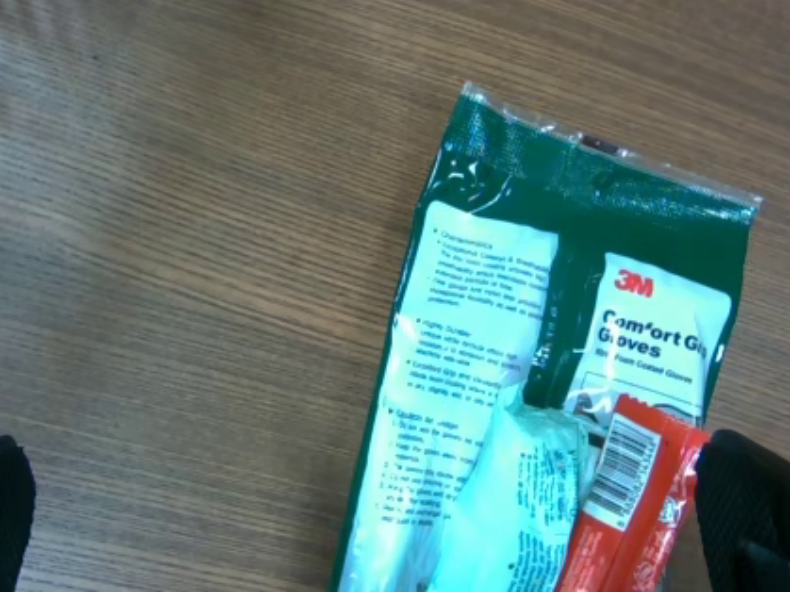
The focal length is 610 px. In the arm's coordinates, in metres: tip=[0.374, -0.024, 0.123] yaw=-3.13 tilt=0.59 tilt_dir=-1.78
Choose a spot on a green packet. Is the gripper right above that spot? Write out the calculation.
Green packet: pixel (568, 296)
Where the gripper would land: (322, 386)
Error right in the picture ≈ 0.089 m
Error up in the picture ≈ 0.034 m
Picture right, in the arm's axes = (cos(yaw), sin(yaw)) = (cos(-3.13), sin(-3.13)) = (-1.000, -0.012)
Picture up, in the arm's axes = (-sin(yaw), cos(yaw)) = (0.012, -1.000)
Move = error right * picture right + error up * picture up = 0.089 * (-1.000, -0.012) + 0.034 * (0.012, -1.000) = (-0.089, -0.035) m
Goal = tip + move = (0.374, -0.024) + (-0.089, -0.035) = (0.285, -0.059) m
Distance to move = sqrt((-0.089)^2 + (-0.035)^2) = 0.096 m
Lined up (within 0.02 m)? 0.096 >= 0.02, so no
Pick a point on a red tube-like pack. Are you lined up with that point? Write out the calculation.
Red tube-like pack: pixel (643, 491)
Where the gripper would land: (322, 386)
Error right in the picture ≈ 0.095 m
Error up in the picture ≈ -0.027 m
Picture right, in the arm's axes = (cos(yaw), sin(yaw)) = (cos(-3.13), sin(-3.13)) = (-1.000, -0.012)
Picture up, in the arm's axes = (-sin(yaw), cos(yaw)) = (0.012, -1.000)
Move = error right * picture right + error up * picture up = 0.095 * (-1.000, -0.012) + (-0.027) * (0.012, -1.000) = (-0.095, 0.026) m
Goal = tip + move = (0.374, -0.024) + (-0.095, 0.026) = (0.279, 0.002) m
Distance to move = sqrt((-0.095)^2 + 0.026^2) = 0.098 m
Lined up (within 0.02 m)? 0.098 >= 0.02, so no
